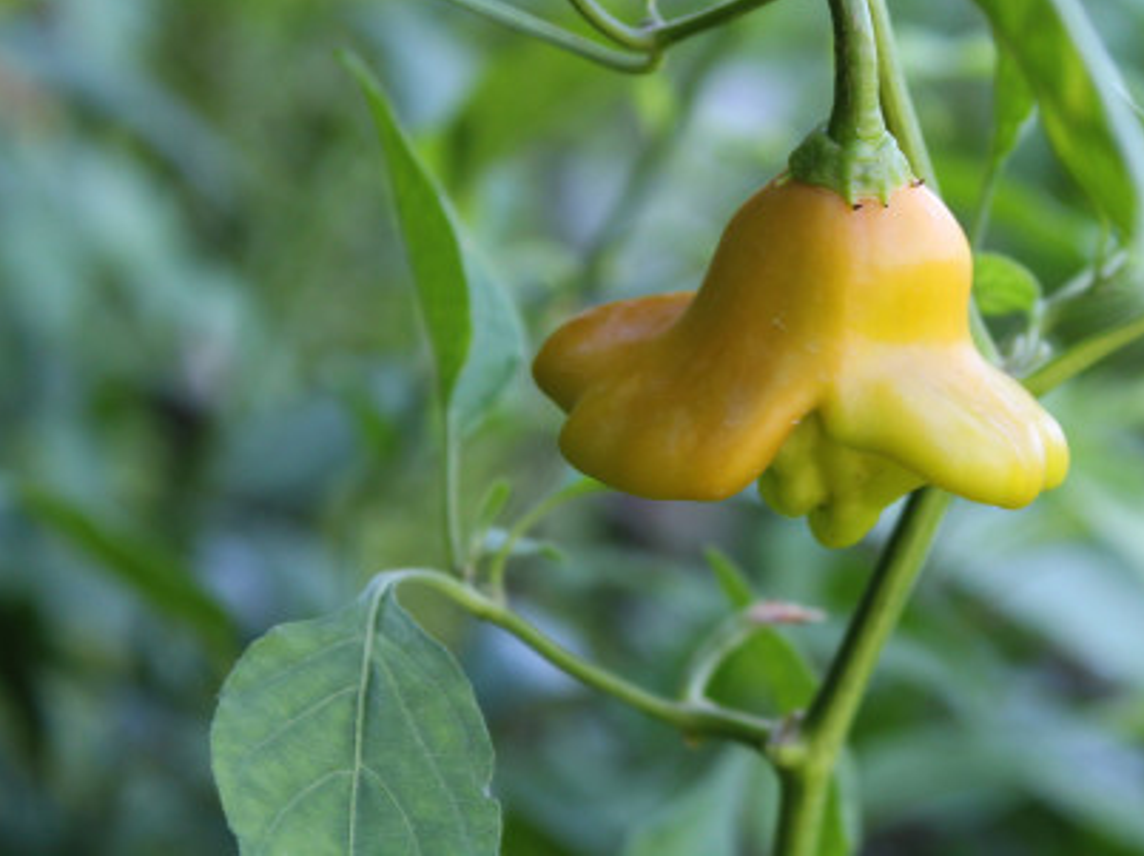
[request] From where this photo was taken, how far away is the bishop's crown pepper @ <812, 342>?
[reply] 0.301 m or so.
